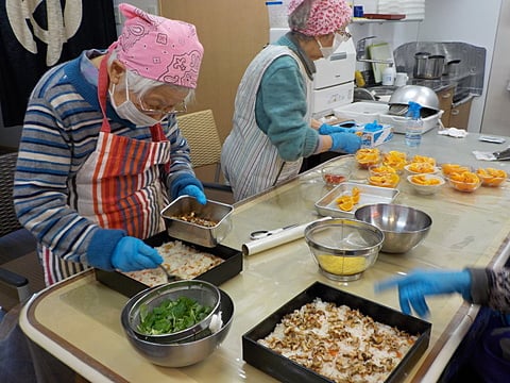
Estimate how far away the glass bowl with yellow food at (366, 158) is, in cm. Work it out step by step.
Opposite edges: (355, 157), (381, 157)
Real size ≈ 11.2 cm
Apparent size = 381 − 355 = 26 px
Focal length ≈ 440 px
Depth = focal length × real size ÷ apparent size = 440 × 11.2 ÷ 26 = 189.5 cm
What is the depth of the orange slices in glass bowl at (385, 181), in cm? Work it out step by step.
Opposite edges: (368, 179), (399, 181)
Real size ≈ 11.8 cm
Apparent size = √((399 − 368)² + (181 − 179)²) = 31 px
Depth = focal length × real size ÷ apparent size = 440 × 11.8 ÷ 31 = 167.5 cm
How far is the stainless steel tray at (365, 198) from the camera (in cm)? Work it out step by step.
Opposite edges: (320, 198), (392, 201)
Real size ≈ 25.8 cm
Apparent size = √((392 − 320)² + (201 − 198)²) = 72 px
Depth = focal length × real size ÷ apparent size = 440 × 25.8 ÷ 72 = 157.7 cm
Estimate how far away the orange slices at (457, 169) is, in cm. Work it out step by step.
Opposite edges: (443, 174), (468, 167)
Real size ≈ 10.6 cm
Apparent size = √((468 − 443)² + (174 − 167)²) = 26 px
Depth = focal length × real size ÷ apparent size = 440 × 10.6 ÷ 26 = 179.4 cm
